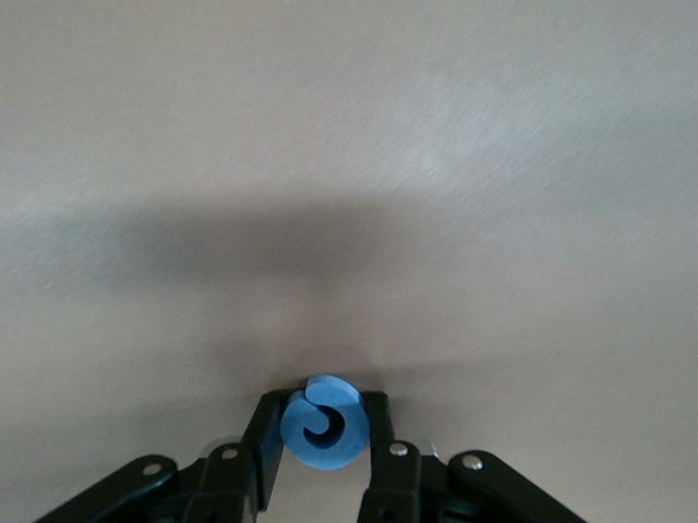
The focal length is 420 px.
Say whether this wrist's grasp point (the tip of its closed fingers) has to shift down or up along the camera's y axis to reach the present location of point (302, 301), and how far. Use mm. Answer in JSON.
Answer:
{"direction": "up", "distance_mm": 46}

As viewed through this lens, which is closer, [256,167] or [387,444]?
[387,444]

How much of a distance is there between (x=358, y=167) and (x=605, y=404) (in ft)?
0.408

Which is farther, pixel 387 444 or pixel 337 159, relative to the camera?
pixel 337 159

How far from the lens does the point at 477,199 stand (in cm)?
14.4

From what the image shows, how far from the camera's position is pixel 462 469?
0.346ft

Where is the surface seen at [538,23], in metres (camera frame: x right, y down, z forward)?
(0.060, -0.078, 0.135)

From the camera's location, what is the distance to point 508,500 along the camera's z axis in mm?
93

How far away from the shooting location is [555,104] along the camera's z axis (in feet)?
0.455

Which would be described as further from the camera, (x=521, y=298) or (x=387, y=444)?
(x=521, y=298)

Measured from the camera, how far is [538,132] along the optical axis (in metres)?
0.140

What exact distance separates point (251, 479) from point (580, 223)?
13.1 centimetres

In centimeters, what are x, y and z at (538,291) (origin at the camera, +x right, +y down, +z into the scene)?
(6.6, 1.0, 14.8)

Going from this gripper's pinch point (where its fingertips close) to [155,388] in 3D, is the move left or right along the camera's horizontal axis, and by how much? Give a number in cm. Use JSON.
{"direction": "left", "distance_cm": 6.2}

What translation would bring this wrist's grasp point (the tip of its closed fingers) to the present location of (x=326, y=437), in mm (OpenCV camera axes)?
(2, 3, -13)

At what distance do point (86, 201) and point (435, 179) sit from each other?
122 millimetres

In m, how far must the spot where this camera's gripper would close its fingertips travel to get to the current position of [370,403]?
0.027

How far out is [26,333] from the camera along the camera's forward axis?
154 millimetres

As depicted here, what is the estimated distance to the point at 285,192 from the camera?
145 millimetres

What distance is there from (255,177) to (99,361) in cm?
9.0

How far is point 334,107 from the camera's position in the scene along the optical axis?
0.462ft

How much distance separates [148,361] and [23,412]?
5.4 cm

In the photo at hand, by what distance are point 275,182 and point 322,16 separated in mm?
56

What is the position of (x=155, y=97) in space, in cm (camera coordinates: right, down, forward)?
(-6.6, -5.6, 14.2)

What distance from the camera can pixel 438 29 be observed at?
136mm
